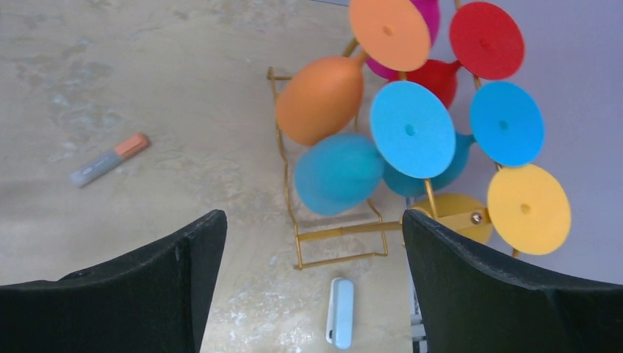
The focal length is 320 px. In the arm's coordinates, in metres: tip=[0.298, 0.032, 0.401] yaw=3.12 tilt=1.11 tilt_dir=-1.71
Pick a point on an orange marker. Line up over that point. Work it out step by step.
Orange marker: at (117, 154)
Where the gripper would land: (258, 238)
Gap right in the picture: about -0.217 m
Gap up in the picture: about 0.119 m
Picture right, in the arm's axes = (cos(yaw), sin(yaw)) = (cos(3.12), sin(3.12)) = (-1.000, 0.022)
Picture up, in the arm's axes = (-sin(yaw), cos(yaw)) = (-0.022, -1.000)
Move = gap right * picture right + gap up * picture up = -0.217 * (-1.000, 0.022) + 0.119 * (-0.022, -1.000) = (0.214, -0.124) m
New position = tip + move = (0.298, 0.032) + (0.214, -0.124) = (0.512, -0.092) m
Distance to move = sqrt(0.214^2 + (-0.124)^2) = 0.247 m
Lined up before the move (within 0.02 m)? 0.247 >= 0.02, so no
